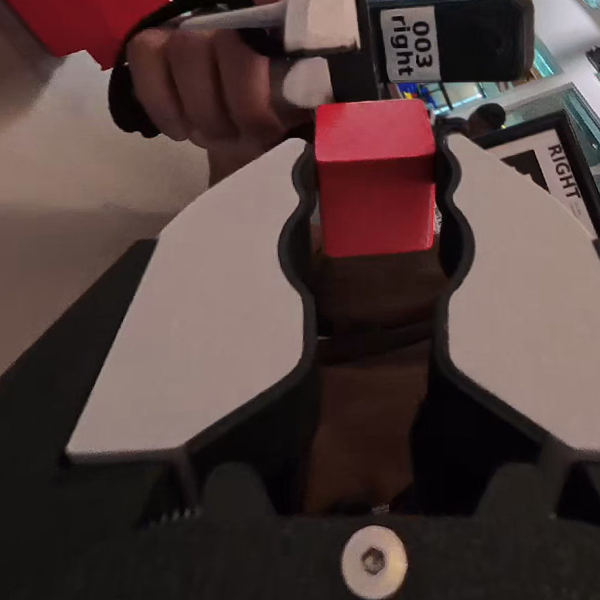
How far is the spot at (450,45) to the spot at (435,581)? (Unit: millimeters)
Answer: 257 millimeters
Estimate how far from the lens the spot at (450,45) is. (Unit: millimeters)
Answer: 248 millimeters
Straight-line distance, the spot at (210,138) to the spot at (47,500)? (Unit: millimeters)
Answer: 229 millimeters
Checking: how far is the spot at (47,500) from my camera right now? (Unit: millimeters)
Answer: 68 millimeters
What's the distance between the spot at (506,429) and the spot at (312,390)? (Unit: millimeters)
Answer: 25 millimeters
